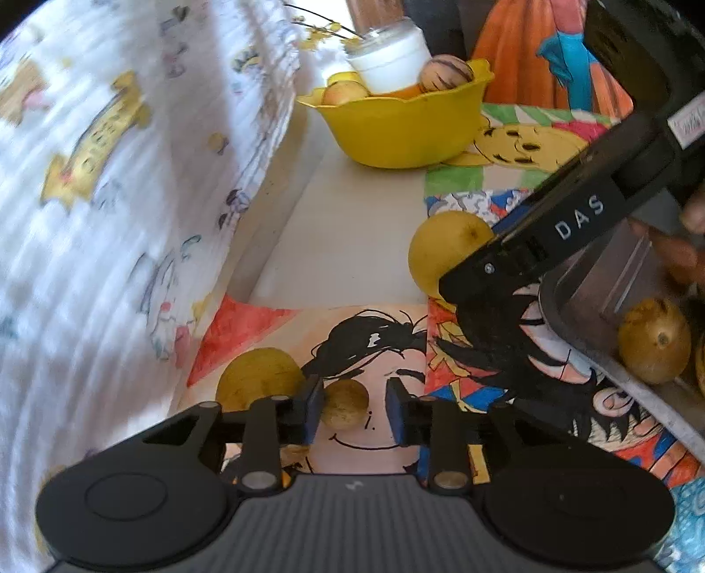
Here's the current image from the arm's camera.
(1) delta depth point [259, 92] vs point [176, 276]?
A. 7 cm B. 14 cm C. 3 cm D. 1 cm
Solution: A
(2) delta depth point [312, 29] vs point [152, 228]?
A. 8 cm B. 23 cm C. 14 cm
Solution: C
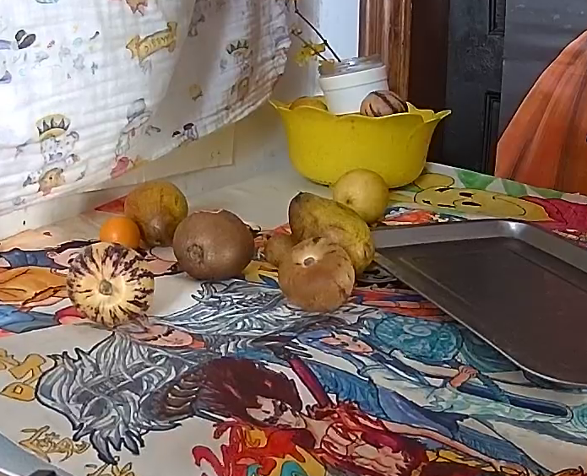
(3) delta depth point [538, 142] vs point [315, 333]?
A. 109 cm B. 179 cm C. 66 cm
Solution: C
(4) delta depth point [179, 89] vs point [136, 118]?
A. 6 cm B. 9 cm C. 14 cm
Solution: B
